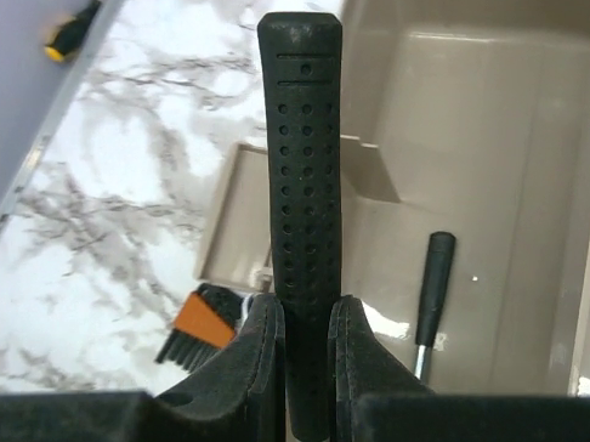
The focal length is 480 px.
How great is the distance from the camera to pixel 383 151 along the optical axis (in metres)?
0.38

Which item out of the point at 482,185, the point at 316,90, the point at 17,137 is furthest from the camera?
the point at 17,137

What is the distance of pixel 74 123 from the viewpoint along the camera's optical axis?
479mm

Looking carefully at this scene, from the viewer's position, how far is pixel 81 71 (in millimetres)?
502

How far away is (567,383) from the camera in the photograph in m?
0.15

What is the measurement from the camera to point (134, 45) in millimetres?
484

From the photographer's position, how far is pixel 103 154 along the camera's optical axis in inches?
18.02

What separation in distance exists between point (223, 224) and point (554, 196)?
23.1cm

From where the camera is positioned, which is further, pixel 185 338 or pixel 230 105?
pixel 230 105

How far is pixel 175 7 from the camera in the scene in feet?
1.58

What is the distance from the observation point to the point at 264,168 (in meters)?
0.30

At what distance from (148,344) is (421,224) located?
0.780 ft

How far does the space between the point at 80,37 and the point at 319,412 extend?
1.693 ft

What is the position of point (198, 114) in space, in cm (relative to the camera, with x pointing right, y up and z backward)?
(-8.5, 9.4, -43.8)

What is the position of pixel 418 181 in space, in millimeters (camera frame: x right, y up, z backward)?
(94, 30, -360)

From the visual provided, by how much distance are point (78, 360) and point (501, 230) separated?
355mm

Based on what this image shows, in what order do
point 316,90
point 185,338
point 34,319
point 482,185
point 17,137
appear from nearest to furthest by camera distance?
point 316,90 → point 482,185 → point 185,338 → point 34,319 → point 17,137

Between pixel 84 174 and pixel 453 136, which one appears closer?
pixel 453 136

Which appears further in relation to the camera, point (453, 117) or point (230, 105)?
point (230, 105)

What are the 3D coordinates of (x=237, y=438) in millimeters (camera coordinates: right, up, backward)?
(-7, -26, -57)

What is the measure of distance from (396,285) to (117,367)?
23.6cm

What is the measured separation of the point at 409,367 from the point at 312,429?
20.7cm

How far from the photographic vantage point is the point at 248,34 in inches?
17.60
